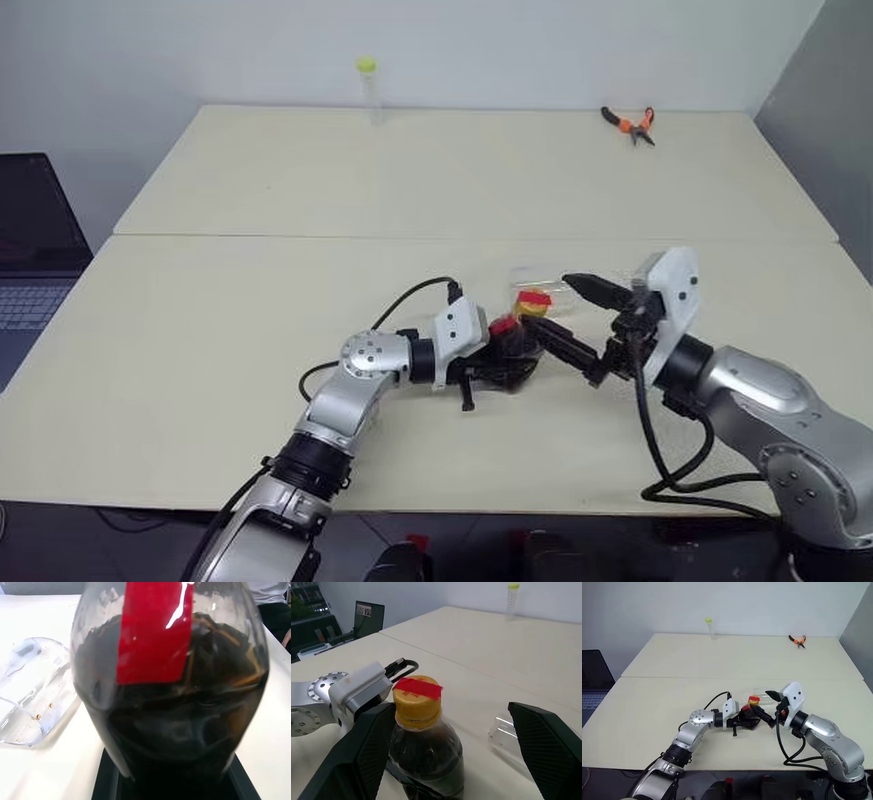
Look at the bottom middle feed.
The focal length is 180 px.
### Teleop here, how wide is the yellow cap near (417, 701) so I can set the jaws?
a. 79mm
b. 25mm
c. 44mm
b

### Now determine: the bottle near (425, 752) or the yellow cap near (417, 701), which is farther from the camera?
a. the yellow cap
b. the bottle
b

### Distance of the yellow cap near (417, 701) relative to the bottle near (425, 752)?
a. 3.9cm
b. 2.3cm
a

